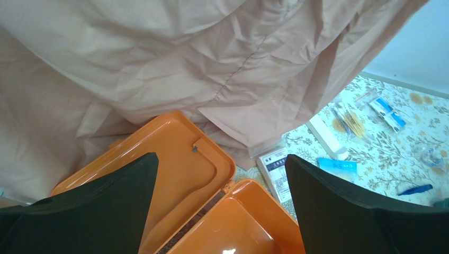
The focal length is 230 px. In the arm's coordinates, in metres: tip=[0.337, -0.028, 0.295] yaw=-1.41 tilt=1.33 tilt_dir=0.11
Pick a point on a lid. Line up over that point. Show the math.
Lid: pixel (197, 166)
Where the gripper would land: (197, 201)
Gap right in the image ~ -0.003 m
Gap up in the image ~ 0.051 m
Image right, in the arm's axes = (cos(yaw), sin(yaw)) = (cos(-1.41), sin(-1.41)) = (0.160, -0.987)
Image up, in the arm's axes = (-sin(yaw), cos(yaw)) = (0.987, 0.160)
Move = gap right * image right + gap up * image up = -0.003 * (0.160, -0.987) + 0.051 * (0.987, 0.160) = (0.050, 0.011) m
Goal = tip + move = (0.337, -0.028) + (0.050, 0.011) = (0.387, -0.017) m
Length of the move = sqrt(0.050**2 + 0.011**2) = 0.051 m
Lined up before moving (within 0.02 m)? 0.051 >= 0.02, so no
